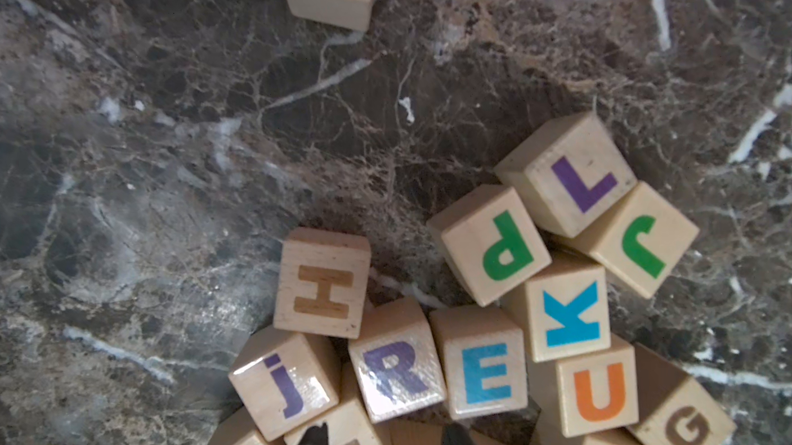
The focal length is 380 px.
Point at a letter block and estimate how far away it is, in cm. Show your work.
Location: (487, 238)
Endpoints: (450, 267), (528, 216)
Size in pixels = √((528 - 450)² + (267 - 216)²) = 93 px
Real size ≈ 3.1 cm
Depth = focal length · real size / size in pixels = 380 · 3.1 / 93 = 12.7 cm
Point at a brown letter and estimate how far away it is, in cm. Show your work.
Location: (697, 425)
Endpoints: (672, 444), (702, 414)
Size in pixels = √((702 - 672)² + (444 - 414)²) = 42 px
Real size ≈ 1.5 cm
Depth = focal length · real size / size in pixels = 380 · 1.5 / 42 = 13.6 cm
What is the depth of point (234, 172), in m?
0.150
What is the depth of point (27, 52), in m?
0.141
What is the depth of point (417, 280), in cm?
16.0
